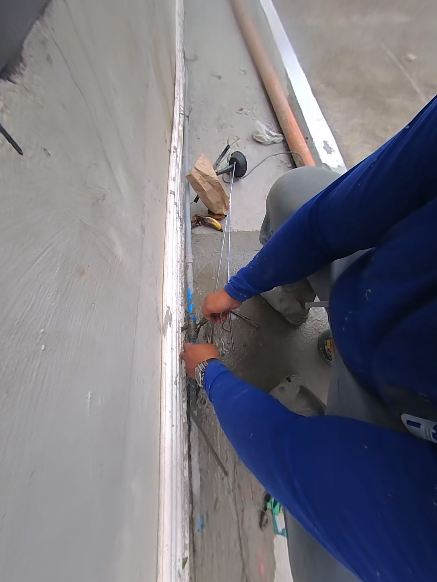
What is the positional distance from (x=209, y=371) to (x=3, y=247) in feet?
1.28

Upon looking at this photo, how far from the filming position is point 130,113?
1.084 feet

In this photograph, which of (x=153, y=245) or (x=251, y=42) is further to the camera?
(x=251, y=42)

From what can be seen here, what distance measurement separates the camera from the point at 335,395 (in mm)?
370

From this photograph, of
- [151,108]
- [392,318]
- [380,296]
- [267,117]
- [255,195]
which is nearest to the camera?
[392,318]

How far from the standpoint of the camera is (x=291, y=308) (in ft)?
2.20

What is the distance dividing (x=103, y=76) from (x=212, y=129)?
47.34 inches

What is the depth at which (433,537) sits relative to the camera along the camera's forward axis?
11.9 centimetres

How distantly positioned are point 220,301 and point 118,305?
10.66 inches

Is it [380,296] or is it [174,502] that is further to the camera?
[174,502]

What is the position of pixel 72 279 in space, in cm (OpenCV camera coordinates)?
(-13.2, -1.0, 17.1)

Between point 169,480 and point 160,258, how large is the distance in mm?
510

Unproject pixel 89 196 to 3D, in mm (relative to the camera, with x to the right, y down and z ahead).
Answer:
(-139, -102, 203)

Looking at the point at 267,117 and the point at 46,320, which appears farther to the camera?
the point at 267,117

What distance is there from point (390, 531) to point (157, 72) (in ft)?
3.33

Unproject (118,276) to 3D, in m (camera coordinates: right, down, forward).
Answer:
(-0.143, -0.020, 0.269)

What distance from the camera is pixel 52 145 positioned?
0.497 ft

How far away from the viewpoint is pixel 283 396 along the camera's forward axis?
0.55 m

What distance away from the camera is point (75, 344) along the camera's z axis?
17.3 cm

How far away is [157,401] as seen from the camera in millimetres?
414

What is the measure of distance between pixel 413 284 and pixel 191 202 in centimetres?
98.1

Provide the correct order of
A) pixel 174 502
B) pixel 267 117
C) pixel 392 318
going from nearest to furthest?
pixel 392 318 → pixel 174 502 → pixel 267 117

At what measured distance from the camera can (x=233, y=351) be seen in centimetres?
72.4
